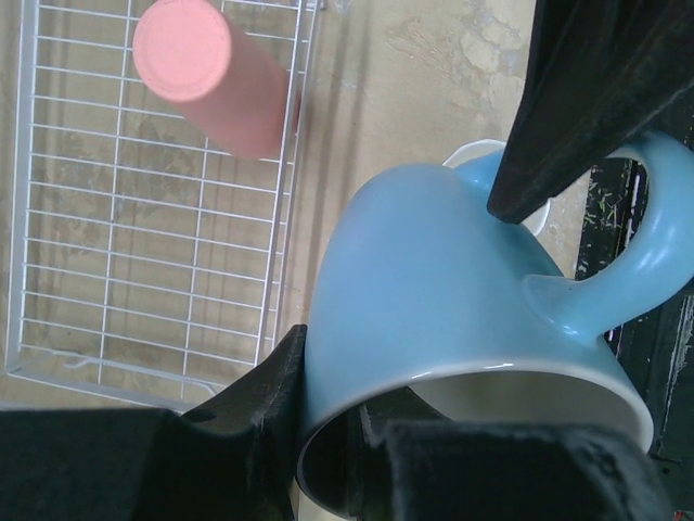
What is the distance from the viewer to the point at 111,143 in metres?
0.428

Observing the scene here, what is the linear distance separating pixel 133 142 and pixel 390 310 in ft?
1.407

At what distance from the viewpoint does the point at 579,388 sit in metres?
0.112

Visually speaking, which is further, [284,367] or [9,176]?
[9,176]

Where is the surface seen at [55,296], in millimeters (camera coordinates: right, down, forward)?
(-318, 35, 447)

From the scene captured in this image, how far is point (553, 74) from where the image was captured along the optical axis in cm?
8.8

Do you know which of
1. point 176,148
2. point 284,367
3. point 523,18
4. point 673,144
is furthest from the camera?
point 176,148

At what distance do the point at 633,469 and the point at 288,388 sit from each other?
70 millimetres

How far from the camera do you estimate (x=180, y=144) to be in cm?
42.1

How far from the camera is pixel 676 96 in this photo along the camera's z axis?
6.4cm

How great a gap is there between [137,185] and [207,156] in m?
0.081

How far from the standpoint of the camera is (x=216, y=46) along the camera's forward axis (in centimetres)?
23.8

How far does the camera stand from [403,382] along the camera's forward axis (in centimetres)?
7.7

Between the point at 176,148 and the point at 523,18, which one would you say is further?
the point at 176,148

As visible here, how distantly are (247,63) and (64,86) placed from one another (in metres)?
0.290

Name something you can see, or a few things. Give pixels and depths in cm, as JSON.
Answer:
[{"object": "pink tumbler", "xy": [211, 76], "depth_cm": 24.0}, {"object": "light blue mug", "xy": [455, 294], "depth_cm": 8.7}, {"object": "rack", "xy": [142, 217], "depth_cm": 43.2}]

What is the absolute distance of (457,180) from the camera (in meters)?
0.124

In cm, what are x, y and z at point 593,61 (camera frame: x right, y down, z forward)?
(4.4, -3.7, 7.5)
